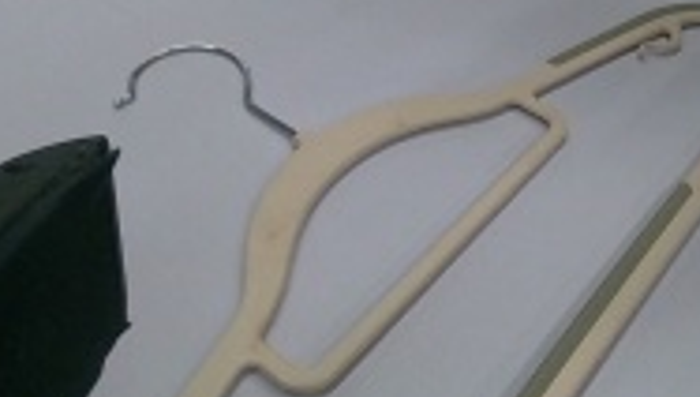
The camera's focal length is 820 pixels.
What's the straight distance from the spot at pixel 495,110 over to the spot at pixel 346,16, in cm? 8.6
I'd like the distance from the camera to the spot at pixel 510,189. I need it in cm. 28.9
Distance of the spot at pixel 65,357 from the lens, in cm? 8.5
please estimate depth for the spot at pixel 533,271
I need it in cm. 26.9
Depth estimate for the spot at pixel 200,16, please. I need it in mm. 356
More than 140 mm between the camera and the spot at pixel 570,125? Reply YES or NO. YES.
